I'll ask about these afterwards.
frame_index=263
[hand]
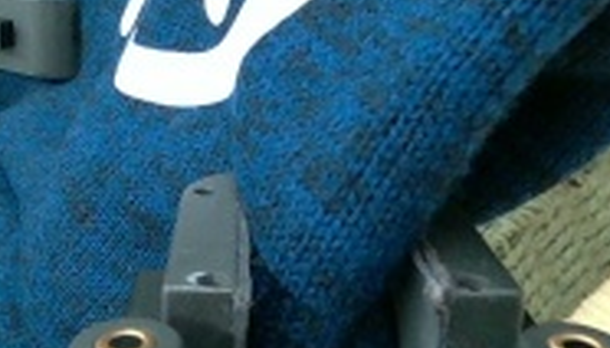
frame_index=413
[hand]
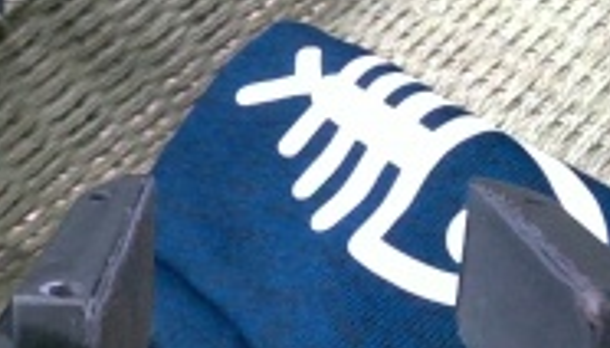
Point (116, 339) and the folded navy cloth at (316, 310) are 0.161m apart.
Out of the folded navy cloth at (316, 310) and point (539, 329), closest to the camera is point (539, 329).
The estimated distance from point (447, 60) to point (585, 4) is 0.065m.
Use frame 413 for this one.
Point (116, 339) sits 0.076m from the camera.
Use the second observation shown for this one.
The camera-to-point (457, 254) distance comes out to 0.228m.
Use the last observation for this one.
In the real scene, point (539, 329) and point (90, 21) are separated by 0.272m, point to point.
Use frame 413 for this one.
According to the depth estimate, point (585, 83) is 0.313m from the camera.
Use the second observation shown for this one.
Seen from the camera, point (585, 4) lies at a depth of 0.338m.
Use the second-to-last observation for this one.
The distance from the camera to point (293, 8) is 0.096m.
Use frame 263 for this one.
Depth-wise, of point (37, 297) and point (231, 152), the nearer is point (231, 152).
